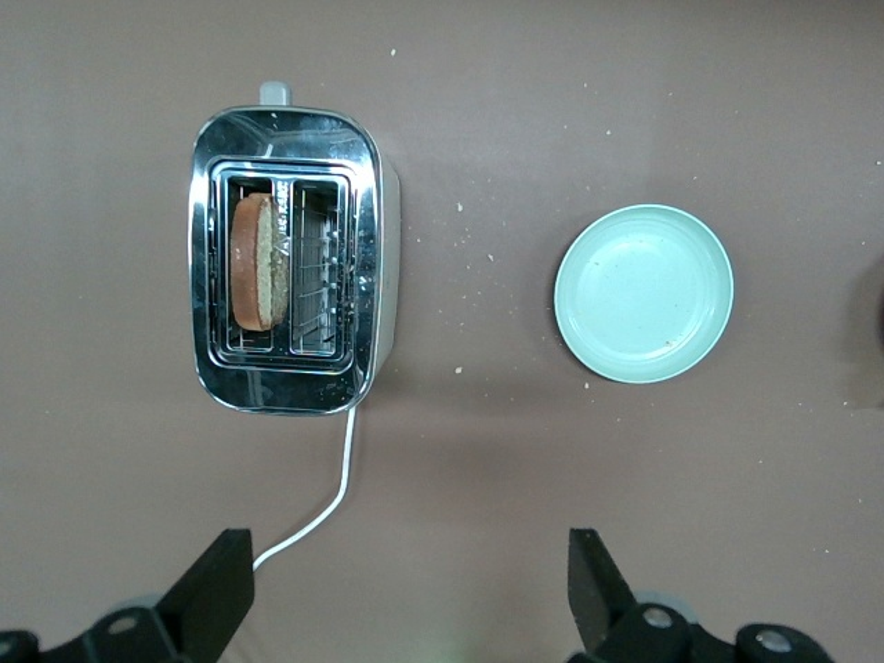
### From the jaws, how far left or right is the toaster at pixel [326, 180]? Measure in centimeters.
left 8.3 cm

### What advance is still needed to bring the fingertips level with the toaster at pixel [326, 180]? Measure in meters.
0.264 m

